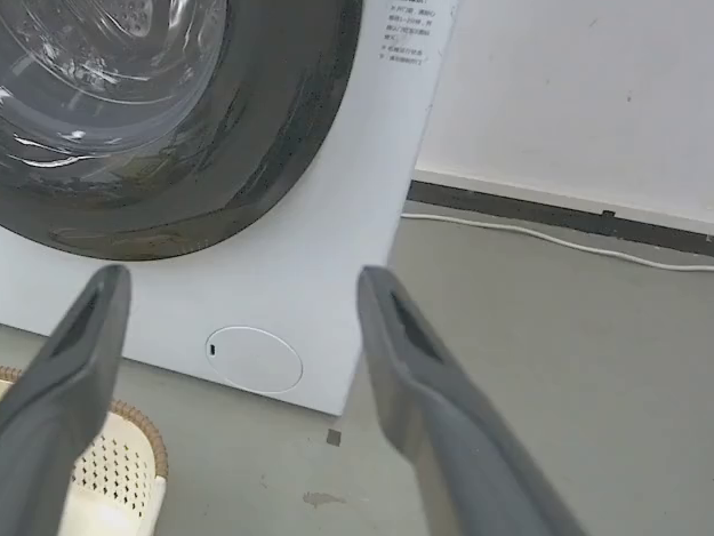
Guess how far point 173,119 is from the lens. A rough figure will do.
Close to 456 mm.

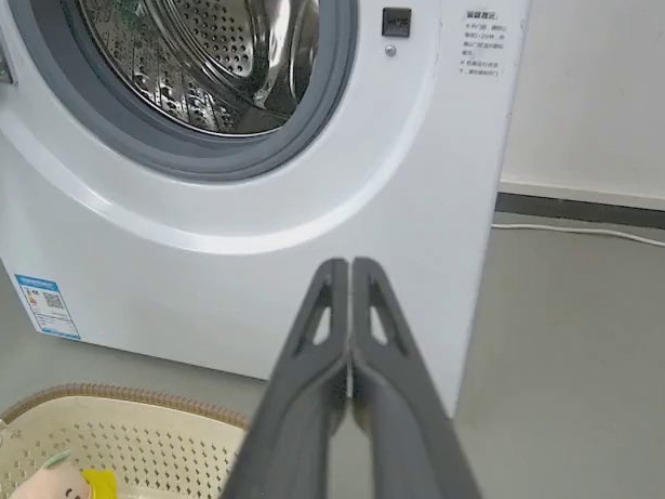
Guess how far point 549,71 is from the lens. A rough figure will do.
Close to 885 mm.

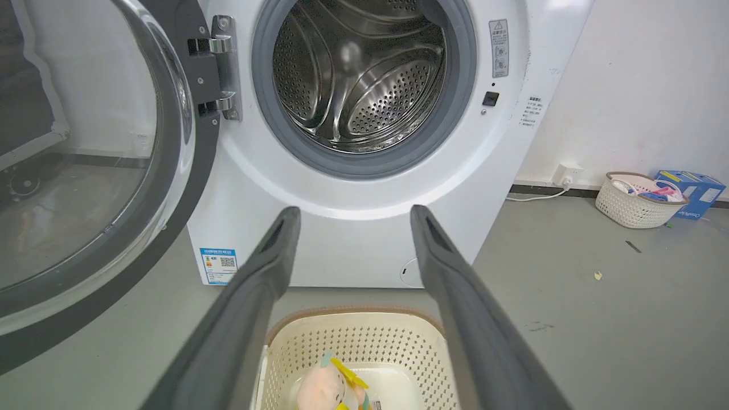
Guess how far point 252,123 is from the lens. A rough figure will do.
Close to 437 mm.

